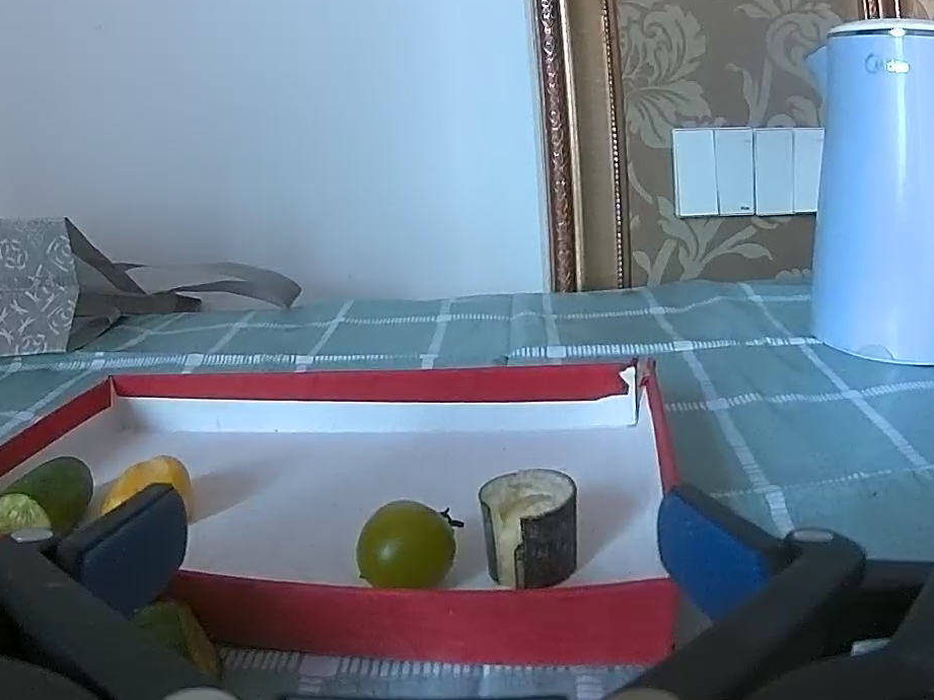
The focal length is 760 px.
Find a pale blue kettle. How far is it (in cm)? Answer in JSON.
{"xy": [914, 248], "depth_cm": 43.1}
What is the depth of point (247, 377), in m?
0.433
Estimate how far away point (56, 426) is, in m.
0.390
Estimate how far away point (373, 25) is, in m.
0.818
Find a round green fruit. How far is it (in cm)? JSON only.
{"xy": [407, 541], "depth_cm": 25.8}
